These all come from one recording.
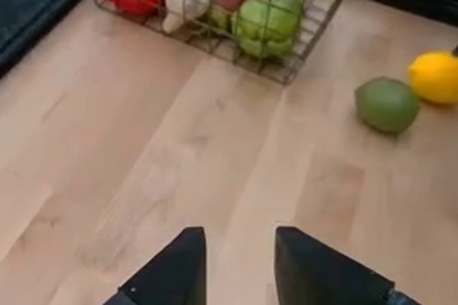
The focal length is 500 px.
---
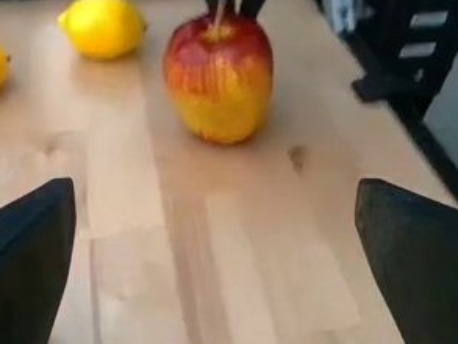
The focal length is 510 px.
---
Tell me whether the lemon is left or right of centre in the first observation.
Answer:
right
